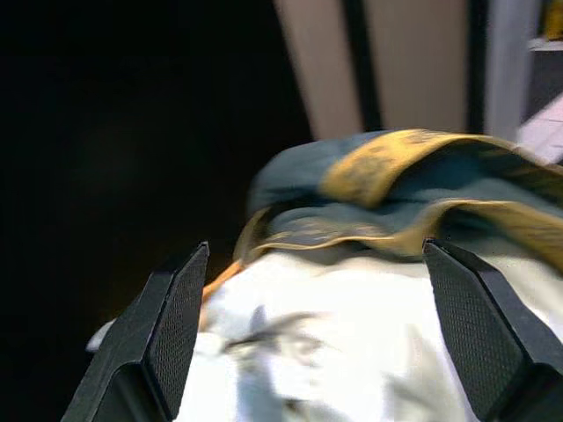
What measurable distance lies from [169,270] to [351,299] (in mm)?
90

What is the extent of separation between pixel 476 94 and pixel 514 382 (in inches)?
40.96

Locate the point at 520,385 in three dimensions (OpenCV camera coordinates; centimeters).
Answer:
(4.7, 3.4, 6.9)

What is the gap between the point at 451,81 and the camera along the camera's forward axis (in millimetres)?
880

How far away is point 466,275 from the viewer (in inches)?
3.45

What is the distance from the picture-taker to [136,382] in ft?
0.224

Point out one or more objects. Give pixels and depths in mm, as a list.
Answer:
- white cloth (334, 343): 140 mm

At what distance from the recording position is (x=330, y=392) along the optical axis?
0.132m

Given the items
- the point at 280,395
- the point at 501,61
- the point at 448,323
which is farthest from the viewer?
the point at 501,61

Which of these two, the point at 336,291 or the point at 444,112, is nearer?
the point at 336,291

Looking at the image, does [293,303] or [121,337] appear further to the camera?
[293,303]

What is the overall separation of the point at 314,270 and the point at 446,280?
0.091 metres

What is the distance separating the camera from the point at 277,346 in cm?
14.7

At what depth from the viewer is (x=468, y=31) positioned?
2.800ft

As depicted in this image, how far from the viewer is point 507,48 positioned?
2.947ft

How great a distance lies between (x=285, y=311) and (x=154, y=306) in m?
0.089

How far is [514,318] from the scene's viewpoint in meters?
0.074

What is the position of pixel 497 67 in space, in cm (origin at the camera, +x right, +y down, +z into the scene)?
(55.8, -36.5, 90.2)
